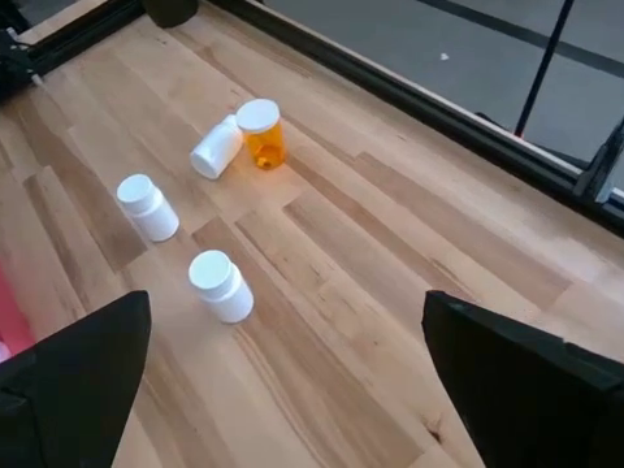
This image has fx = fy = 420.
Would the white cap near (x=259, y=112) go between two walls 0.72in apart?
no
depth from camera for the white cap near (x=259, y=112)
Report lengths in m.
The depth is 0.434m.
